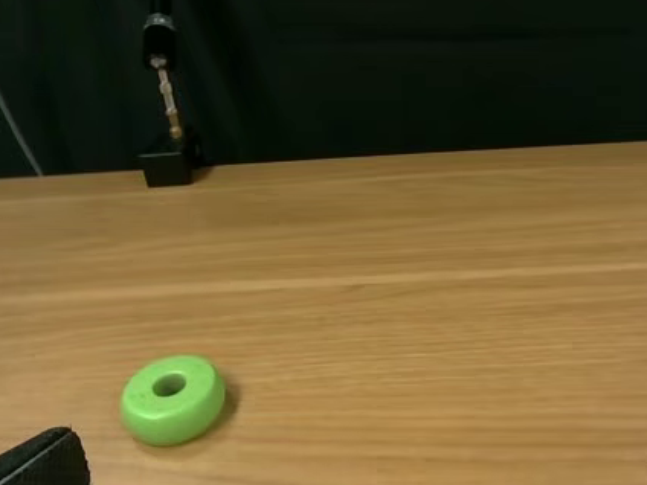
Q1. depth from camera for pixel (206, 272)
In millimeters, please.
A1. Approx. 456 mm

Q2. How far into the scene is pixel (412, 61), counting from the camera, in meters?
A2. Approx. 0.682 m

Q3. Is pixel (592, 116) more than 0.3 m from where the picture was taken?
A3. Yes

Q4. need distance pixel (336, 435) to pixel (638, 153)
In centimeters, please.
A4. Approx. 44.4 cm

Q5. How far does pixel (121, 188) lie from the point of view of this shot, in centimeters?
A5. Approx. 61.4 cm

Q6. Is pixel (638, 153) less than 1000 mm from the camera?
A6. Yes

